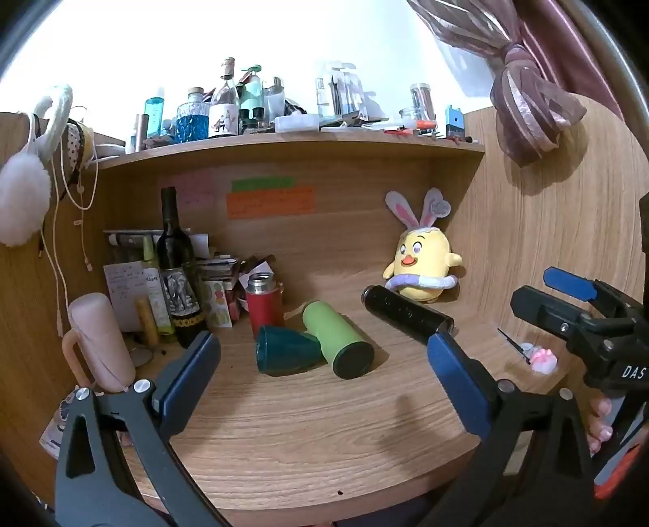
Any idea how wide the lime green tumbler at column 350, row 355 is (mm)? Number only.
57
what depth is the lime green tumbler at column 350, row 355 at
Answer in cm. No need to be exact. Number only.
33
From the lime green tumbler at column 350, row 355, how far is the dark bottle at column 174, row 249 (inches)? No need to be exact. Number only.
13
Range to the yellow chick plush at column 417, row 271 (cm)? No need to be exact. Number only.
52
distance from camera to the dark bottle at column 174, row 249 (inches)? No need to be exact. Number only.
14
